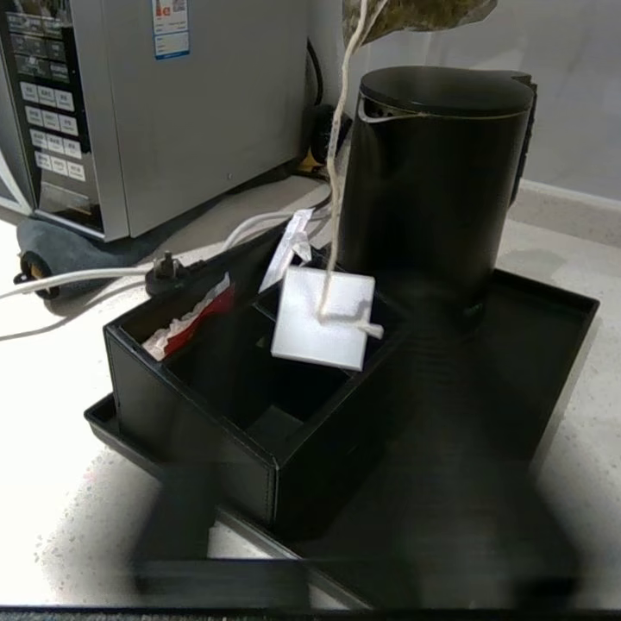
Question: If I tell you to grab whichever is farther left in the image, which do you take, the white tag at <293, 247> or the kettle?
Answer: the white tag

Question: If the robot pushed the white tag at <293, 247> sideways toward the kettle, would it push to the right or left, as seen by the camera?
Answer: right

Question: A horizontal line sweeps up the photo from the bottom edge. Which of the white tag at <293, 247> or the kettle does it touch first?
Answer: the white tag

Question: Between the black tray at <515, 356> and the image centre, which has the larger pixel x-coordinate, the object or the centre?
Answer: the object

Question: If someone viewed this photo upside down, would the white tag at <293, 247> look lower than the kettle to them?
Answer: no

